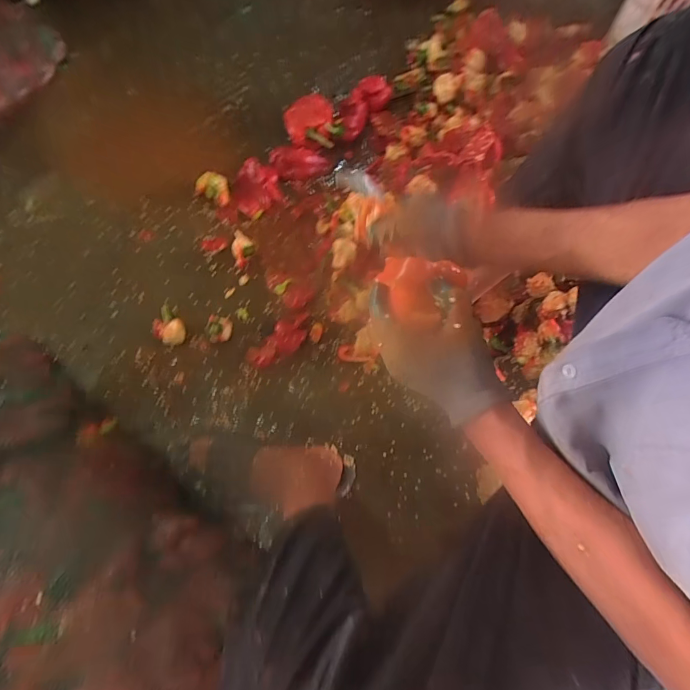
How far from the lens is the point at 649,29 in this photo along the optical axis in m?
0.411

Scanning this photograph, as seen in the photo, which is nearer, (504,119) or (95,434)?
(95,434)

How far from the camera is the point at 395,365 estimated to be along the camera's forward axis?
409 millimetres

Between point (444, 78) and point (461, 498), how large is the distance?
0.895 m

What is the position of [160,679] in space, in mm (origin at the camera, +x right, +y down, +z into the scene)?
(-213, 387, 466)

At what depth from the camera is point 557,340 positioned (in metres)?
0.705

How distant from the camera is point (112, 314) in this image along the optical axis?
792 millimetres

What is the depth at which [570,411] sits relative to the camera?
34.3 cm

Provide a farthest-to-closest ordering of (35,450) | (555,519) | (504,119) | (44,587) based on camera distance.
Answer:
1. (504,119)
2. (35,450)
3. (44,587)
4. (555,519)

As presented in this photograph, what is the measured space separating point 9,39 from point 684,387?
4.681 feet

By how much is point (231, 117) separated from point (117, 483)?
0.819 m

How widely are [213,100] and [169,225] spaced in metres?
0.305

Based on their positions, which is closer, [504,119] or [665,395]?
[665,395]

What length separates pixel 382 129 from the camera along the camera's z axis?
91.5cm

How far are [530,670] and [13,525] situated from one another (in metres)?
0.609

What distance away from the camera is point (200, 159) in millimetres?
1010

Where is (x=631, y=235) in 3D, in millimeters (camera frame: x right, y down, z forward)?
(280, -107, 394)

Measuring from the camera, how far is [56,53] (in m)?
0.961

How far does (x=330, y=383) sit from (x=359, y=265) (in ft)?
0.796

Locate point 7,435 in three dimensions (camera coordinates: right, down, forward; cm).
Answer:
(-49.2, 13.2, 58.7)

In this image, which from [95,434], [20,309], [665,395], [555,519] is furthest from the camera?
[20,309]

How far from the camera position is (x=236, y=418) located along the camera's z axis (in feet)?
2.382

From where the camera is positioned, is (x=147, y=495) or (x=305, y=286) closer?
(x=147, y=495)
